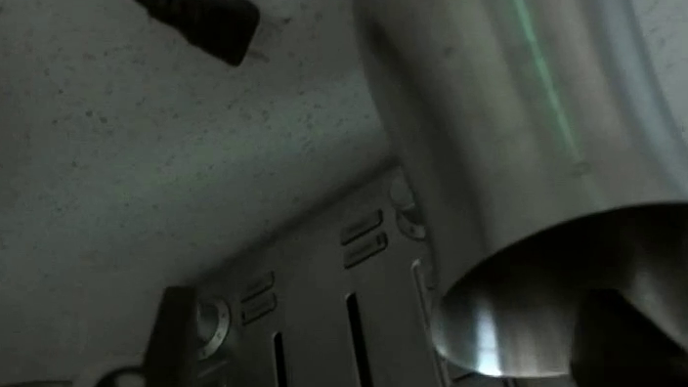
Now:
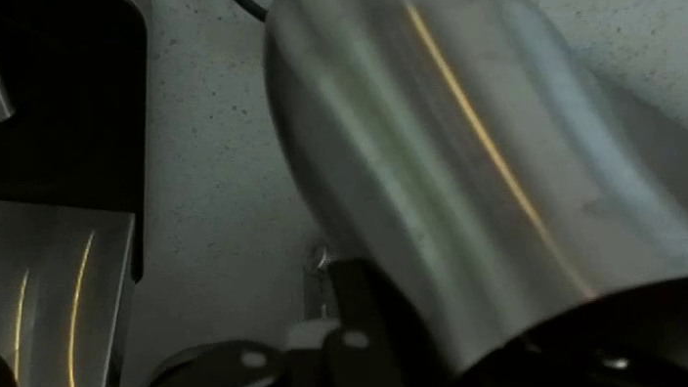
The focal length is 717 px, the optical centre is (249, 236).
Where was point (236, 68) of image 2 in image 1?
[96, 61]
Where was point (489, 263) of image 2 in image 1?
moved
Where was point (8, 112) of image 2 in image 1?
out of view
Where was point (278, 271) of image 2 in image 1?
[134, 310]
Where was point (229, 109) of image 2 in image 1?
[81, 115]
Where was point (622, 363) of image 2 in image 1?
on the gripper
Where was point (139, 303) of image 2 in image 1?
out of view
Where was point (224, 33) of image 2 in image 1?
[80, 9]
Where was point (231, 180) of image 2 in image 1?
[78, 204]
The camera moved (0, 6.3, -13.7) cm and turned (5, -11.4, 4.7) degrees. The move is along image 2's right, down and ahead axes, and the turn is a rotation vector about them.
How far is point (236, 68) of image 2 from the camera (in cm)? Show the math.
Match in image 1: (96, 61)
Lens distortion: small
Corrected for the turn = (96, 61) rotated by (-5, 11.4, -4.7) degrees = (231, 136)
Shift in y = 136 - 68 = 68 px
Pixels from centre = 136 - 236 = -100 px
Depth = (focal length * move down - pixels from centre * move ahead) / shift = (717 * 6.3 - (-100) * (-13.7)) / 68 = (4517.1 - 1370) / 68 = 3147.1 / 68 = 46.3 cm
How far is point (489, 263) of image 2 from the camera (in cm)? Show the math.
Match in image 1: it moved, so can't triangulate
Depth by eye ~ 12.8 cm
